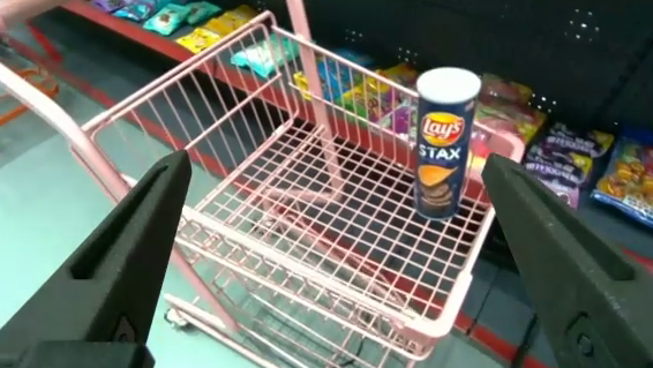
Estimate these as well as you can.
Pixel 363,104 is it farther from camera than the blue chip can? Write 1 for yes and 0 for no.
1
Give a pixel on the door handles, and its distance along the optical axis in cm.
no door handles in view
